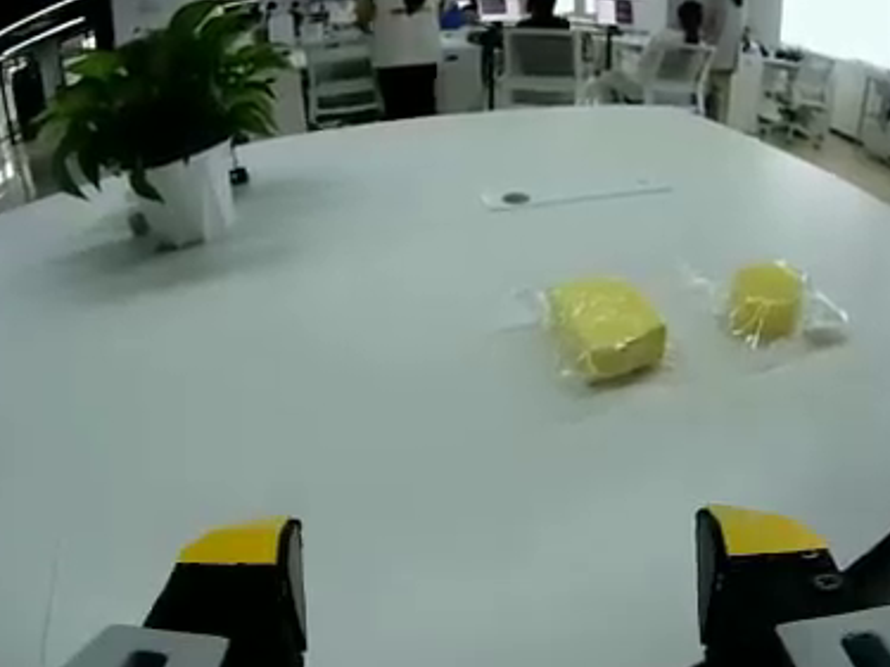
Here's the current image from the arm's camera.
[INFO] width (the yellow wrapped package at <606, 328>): 83 mm
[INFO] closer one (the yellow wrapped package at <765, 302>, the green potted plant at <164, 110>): The yellow wrapped package
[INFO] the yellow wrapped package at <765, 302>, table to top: 42 mm
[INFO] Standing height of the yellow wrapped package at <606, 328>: 41 mm
